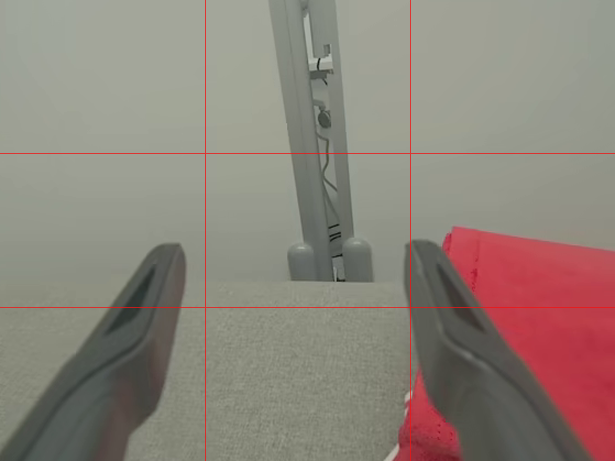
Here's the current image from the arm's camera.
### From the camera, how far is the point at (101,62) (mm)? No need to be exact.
approx. 643 millimeters

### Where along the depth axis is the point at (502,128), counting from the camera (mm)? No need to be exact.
approx. 616 millimeters

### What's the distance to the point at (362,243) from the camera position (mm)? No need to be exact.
approx. 723 millimeters

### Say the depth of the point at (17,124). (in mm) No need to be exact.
approx. 704 millimeters

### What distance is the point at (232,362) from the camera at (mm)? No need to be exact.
approx. 349 millimeters

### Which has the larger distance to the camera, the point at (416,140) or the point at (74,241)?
the point at (74,241)

